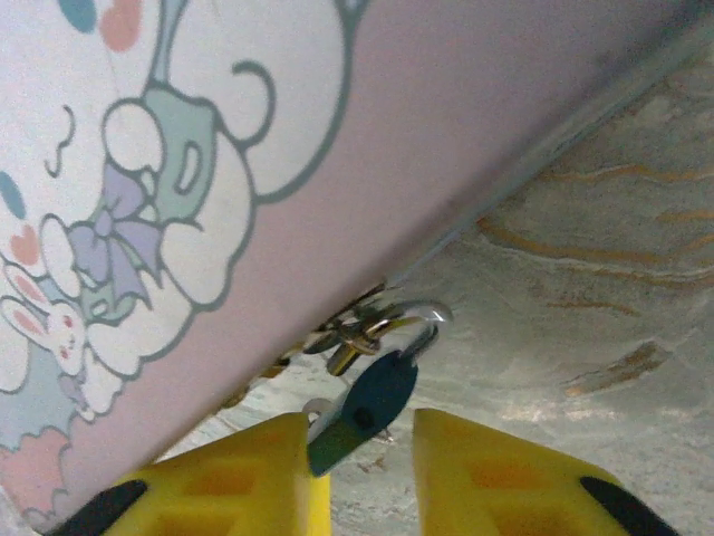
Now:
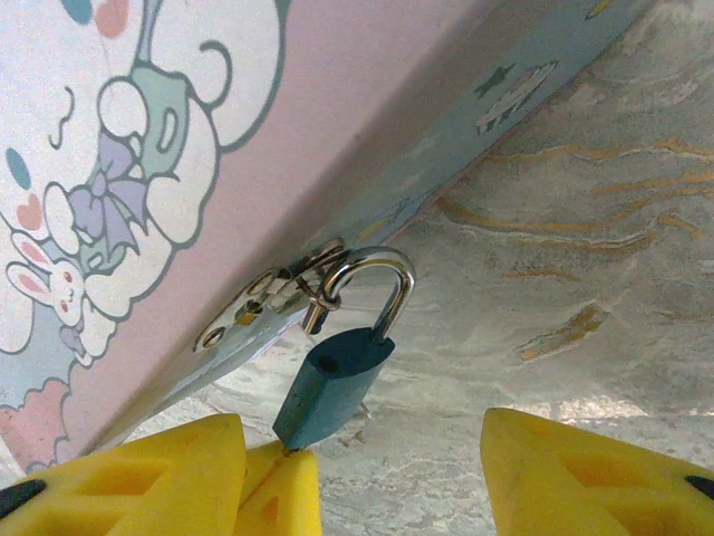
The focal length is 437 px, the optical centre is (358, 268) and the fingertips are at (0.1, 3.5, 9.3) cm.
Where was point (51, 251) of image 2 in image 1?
[49, 291]
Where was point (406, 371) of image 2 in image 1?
[435, 399]
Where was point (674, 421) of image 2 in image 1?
out of view
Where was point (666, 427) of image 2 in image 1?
out of view
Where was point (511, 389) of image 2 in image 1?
[552, 426]
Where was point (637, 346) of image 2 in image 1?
[703, 390]
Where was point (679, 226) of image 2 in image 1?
out of view
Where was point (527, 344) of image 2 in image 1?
[573, 380]
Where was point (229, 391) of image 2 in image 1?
[240, 407]
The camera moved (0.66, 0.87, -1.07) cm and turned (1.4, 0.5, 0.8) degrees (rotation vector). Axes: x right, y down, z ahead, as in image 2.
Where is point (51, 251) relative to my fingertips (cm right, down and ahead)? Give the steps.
In image 1: (49, 291)
Lens distortion: small
Without the rotation = (49, 291) rotated by (-1.4, -0.5, -0.8) degrees = (43, 306)
Shift in y = 306 - 251 = 55 px
Pixels from centre = 306 - 268 = 38 px
Depth = (focal length * move down - pixels from centre * move ahead) / shift = (437 * 0.87 - 38 * (-1.07)) / 55 = (380.19 - (-40.66)) / 55 = 420.85 / 55 = 7.7 cm
Right of the camera = (x - centre x) * depth / focal length = (51 - 358) * 7.7 / 437 = -5.4 cm
Down from the camera = (y - centre y) * depth / focal length = (251 - 268) * 7.7 / 437 = -0.3 cm
From the fingertips = (right, down, depth) - fingertips = (-5.4, -0.3, 7.7) - (0.1, 3.5, 9.3) = (-5.5, -3.8, -1.6) cm
Would closing now pinch that exact spot? no
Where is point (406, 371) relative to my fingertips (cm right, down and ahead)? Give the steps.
In image 1: (435, 399)
Lens distortion: small
Without the rotation = (435, 399) rotated by (-1.4, -0.5, -0.8) degrees = (434, 409)
Shift in y = 409 - 371 = 38 px
Pixels from centre = 409 - 268 = 141 px
Depth = (focal length * move down - pixels from centre * move ahead) / shift = (437 * 0.87 - 141 * (-1.07)) / 38 = (380.19 - (-150.87)) / 38 = 531.06 / 38 = 14.0 cm
Right of the camera = (x - centre x) * depth / focal length = (406 - 358) * 14.0 / 437 = 1.5 cm
Down from the camera = (y - centre y) * depth / focal length = (371 - 268) * 14.0 / 437 = 3.3 cm
From the fingertips = (right, down, depth) - fingertips = (1.5, 3.3, 14.0) - (0.1, 3.5, 9.3) = (1.4, -0.2, 4.7) cm
Would closing now pinch that exact spot? no
